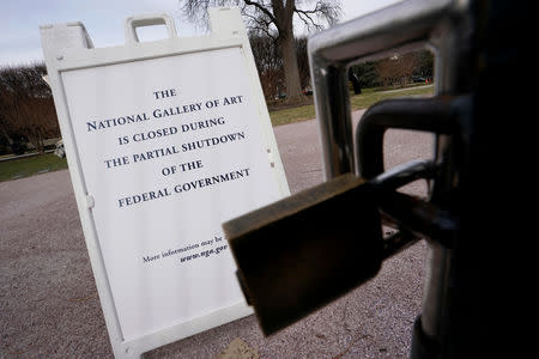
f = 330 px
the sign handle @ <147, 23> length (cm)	14.0
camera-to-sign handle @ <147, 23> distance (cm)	98.8
